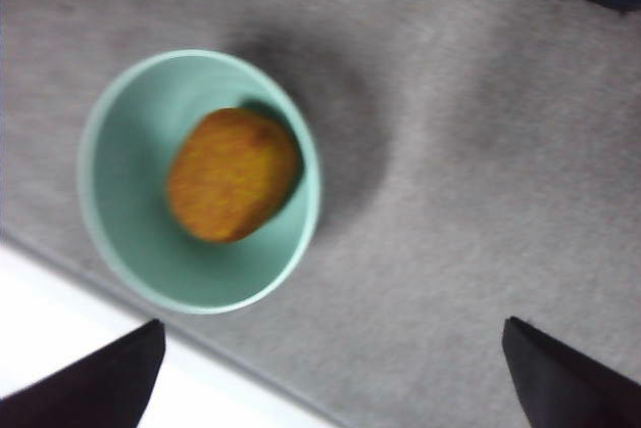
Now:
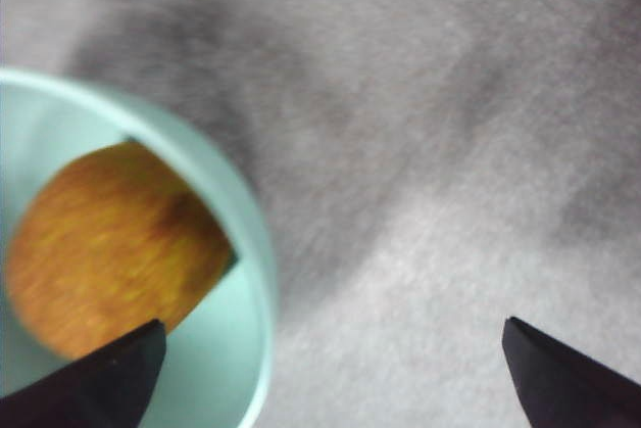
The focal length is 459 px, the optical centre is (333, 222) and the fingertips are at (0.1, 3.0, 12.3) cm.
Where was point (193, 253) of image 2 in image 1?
[274, 157]
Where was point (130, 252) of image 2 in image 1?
[239, 154]
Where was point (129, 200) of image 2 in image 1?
[240, 126]
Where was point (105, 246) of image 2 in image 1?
[226, 151]
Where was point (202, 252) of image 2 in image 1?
[280, 158]
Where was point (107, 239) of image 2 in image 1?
[227, 147]
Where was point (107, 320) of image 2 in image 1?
[224, 198]
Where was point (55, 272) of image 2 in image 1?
[196, 170]
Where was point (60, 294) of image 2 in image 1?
[197, 184]
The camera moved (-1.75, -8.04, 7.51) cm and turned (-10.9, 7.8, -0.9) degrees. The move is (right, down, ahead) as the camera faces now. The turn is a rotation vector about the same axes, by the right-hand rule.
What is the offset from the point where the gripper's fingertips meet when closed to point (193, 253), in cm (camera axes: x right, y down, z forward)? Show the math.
Same point in image 1: (274, 157)
Lens distortion: small
Corrected for the turn = (274, 157) rotated by (10.9, -7.8, 0.9) degrees = (206, 59)
Parallax in y = 59 - 253 = -194 px
Pixels from centre = 59 - 222 = -163 px
Depth = (focal length · move down - pixels from centre · move ahead) / parallax = (459 · (-8.04) - (-163) · 7.51) / (-194) = (-3690.36 - (-1224.13)) / (-194) = -2466.23 / (-194) = 12.7 cm
Right of the camera = (x - centre x) · depth / focal length = (193 - 333) · 12.7 / 459 = -3.9 cm
Down from the camera = (y - centre y) · depth / focal length = (253 - 222) · 12.7 / 459 = 0.9 cm
From the fingertips = (right, down, depth) - fingertips = (-3.9, 0.9, 12.7) - (0.1, 3.0, 12.3) = (-4.0, -2.1, 0.4) cm
Between the fingers? maybe
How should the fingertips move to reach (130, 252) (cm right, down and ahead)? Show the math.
Same point in image 1: (239, 154)
Lens distortion: small
Corrected for the turn = (239, 154) rotated by (10.9, -7.8, 0.9) degrees = (167, 54)
Parallax in y = 54 - 252 = -198 px
Pixels from centre = 54 - 222 = -168 px
Depth = (focal length · move down - pixels from centre · move ahead) / parallax = (459 · (-8.04) - (-168) · 7.51) / (-198) = (-3690.36 - (-1261.68)) / (-198) = -2428.68 / (-198) = 12.3 cm
Right of the camera = (x - centre x) · depth / focal length = (130 - 333) · 12.3 / 459 = -5.4 cm
Down from the camera = (y - centre y) · depth / focal length = (252 - 222) · 12.3 / 459 = 0.8 cm
From the fingertips = (right, down, depth) - fingertips = (-5.4, 0.8, 12.3) - (0.1, 3.0, 12.3) = (-5.5, -2.2, 0.0) cm
Between the fingers? no
